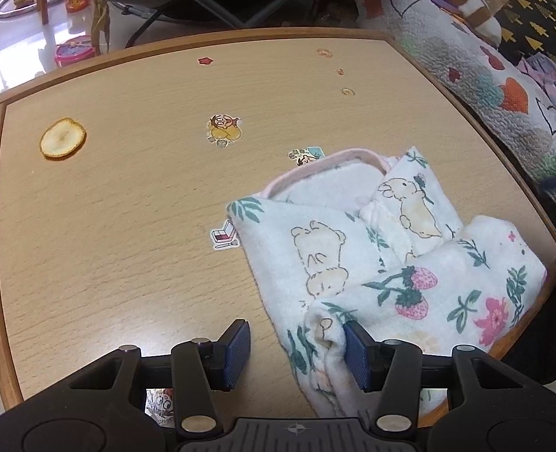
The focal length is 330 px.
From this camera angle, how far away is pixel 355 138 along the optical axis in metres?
0.270

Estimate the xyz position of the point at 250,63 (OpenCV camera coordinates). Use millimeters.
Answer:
(-29, -159, 300)

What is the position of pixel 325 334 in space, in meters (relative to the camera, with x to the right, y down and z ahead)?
(0.021, 0.048, 0.141)

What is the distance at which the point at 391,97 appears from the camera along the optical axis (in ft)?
1.062

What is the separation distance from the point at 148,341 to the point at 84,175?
0.123 metres

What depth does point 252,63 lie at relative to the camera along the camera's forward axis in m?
0.301

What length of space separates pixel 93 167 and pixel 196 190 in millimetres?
77

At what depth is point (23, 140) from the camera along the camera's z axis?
0.667 feet

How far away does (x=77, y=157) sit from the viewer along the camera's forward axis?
205 mm

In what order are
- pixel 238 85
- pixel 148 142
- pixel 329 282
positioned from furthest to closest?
1. pixel 238 85
2. pixel 148 142
3. pixel 329 282

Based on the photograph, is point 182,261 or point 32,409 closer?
point 32,409

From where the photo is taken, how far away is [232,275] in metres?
0.185

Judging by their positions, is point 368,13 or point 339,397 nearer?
point 339,397

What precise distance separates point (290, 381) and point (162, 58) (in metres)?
0.298

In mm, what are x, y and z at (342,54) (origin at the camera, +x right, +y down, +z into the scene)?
(72, -204, 352)

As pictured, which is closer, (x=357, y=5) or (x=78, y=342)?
(x=78, y=342)

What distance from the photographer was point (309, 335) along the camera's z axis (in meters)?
0.147

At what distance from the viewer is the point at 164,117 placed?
240 mm

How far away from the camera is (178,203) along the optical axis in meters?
0.203

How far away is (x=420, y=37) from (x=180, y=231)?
38.21 inches

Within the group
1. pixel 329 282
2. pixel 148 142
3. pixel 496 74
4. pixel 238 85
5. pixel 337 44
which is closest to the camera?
pixel 329 282

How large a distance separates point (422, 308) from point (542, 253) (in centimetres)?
22.2

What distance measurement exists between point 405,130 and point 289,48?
0.513 ft
